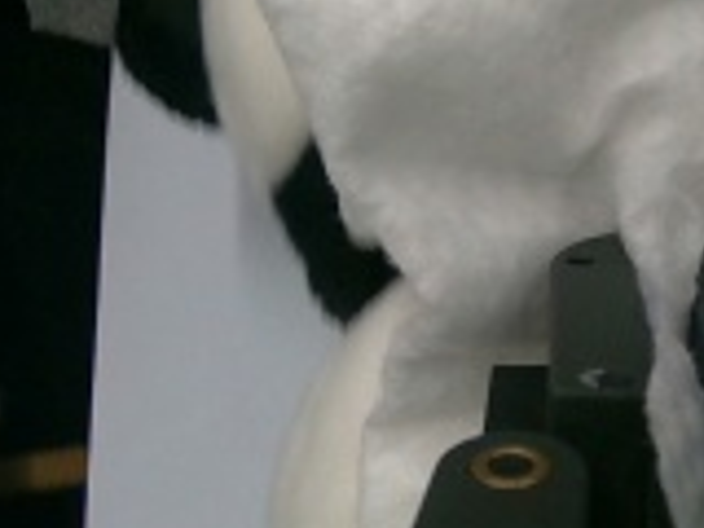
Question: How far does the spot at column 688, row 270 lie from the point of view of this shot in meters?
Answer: 0.094 m

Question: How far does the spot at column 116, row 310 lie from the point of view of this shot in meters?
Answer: 0.245 m

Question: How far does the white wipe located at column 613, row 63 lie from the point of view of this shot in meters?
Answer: 0.100 m

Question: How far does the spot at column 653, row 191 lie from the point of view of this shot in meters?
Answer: 0.102 m

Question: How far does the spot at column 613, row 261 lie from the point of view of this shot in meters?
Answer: 0.097 m

